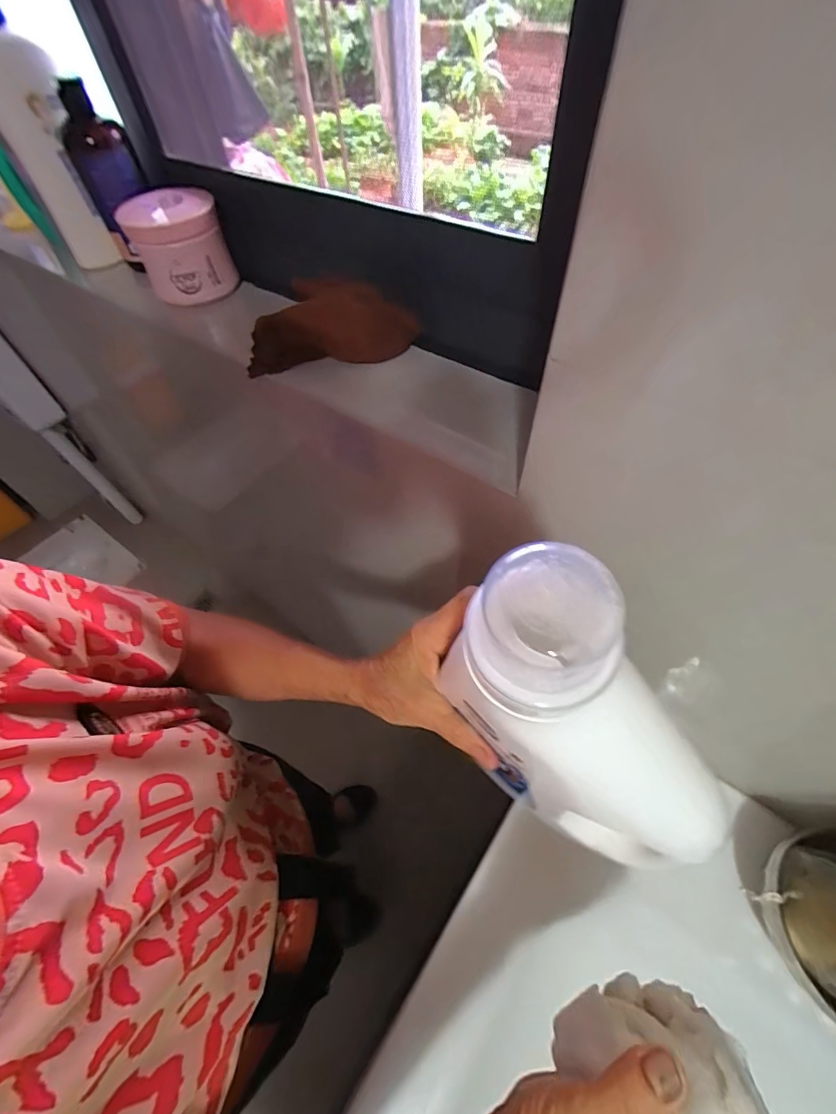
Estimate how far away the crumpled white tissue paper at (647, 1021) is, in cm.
21.3
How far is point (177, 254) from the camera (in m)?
0.456
